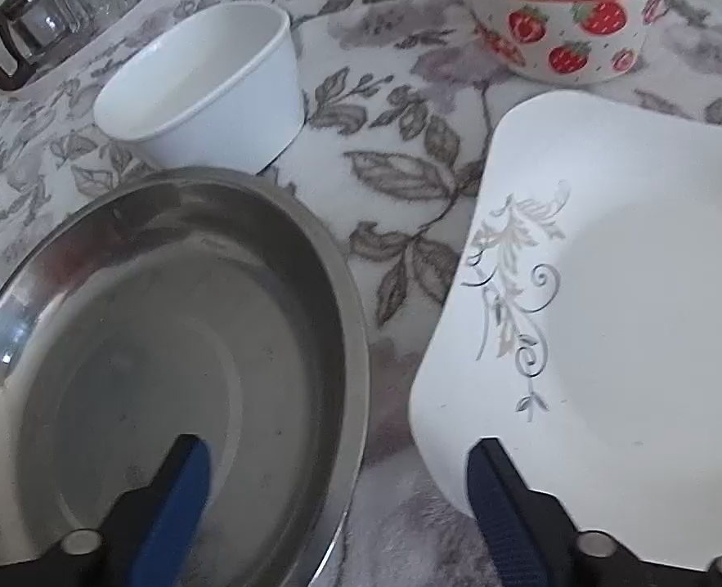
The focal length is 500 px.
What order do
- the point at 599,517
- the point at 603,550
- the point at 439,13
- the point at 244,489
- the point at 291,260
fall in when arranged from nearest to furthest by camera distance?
the point at 603,550 < the point at 599,517 < the point at 244,489 < the point at 291,260 < the point at 439,13

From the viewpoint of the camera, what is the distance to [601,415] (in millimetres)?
147

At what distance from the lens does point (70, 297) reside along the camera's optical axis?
248 millimetres

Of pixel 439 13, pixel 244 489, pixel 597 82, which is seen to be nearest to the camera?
pixel 244 489

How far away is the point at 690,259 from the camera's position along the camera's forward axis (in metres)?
0.162

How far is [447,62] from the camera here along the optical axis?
0.263m

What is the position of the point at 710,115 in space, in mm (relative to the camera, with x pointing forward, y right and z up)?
(195, 175, 90)

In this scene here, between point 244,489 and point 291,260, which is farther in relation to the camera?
point 291,260

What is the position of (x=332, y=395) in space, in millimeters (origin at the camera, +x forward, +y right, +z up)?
(168, -10, -35)

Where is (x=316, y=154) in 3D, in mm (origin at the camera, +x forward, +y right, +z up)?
(252, -22, 72)

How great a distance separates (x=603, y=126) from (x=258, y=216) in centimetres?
14.9

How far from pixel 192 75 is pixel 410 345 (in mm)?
222

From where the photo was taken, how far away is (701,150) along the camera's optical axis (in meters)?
0.166

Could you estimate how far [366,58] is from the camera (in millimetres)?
286

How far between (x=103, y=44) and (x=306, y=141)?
0.372 metres

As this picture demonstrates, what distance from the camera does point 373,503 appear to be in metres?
0.159

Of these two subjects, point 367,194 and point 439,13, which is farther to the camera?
point 439,13

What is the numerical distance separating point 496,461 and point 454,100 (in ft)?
0.656

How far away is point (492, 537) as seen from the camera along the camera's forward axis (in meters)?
0.095

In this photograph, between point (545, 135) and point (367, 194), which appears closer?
point (545, 135)

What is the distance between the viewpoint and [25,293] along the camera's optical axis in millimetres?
236

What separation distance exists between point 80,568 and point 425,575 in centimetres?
11.3

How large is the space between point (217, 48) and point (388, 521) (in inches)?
10.84
